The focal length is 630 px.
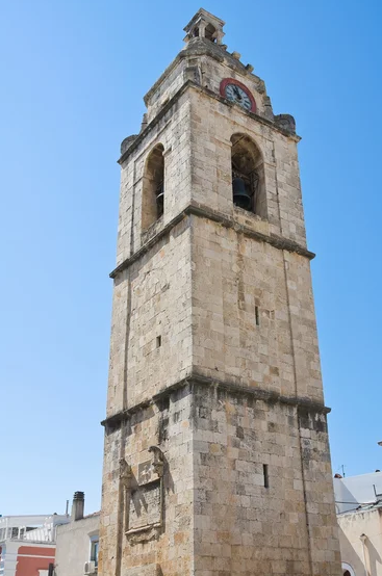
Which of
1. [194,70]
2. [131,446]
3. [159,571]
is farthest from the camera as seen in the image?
[194,70]

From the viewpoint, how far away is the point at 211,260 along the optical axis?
1329cm

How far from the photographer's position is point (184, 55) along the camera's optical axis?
649 inches

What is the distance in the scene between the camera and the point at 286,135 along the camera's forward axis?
17.2 m

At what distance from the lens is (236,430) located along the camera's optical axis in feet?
38.9

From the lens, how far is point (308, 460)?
12.7 meters

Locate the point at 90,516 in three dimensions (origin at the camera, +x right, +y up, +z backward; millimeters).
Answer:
(-4035, -9131, -25211)

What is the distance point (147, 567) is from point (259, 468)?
2.73m

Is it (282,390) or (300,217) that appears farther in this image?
(300,217)

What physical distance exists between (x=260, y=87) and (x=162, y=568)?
12.7 metres

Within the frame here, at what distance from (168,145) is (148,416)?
6794mm

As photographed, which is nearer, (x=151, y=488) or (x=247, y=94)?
(x=151, y=488)

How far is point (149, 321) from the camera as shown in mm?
14085

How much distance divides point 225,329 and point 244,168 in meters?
5.57

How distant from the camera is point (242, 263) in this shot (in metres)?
13.9

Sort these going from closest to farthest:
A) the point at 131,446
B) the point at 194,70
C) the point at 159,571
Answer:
the point at 159,571
the point at 131,446
the point at 194,70

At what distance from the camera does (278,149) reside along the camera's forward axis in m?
16.7

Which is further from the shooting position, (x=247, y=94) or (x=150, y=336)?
(x=247, y=94)

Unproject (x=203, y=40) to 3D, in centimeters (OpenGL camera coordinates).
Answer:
(34, 684, -1740)

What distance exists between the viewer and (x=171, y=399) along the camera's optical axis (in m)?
12.2

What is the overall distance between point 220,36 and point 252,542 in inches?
548

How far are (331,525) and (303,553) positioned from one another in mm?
1001

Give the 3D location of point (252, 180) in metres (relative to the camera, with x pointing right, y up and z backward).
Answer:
(1.59, 2.79, -16.35)
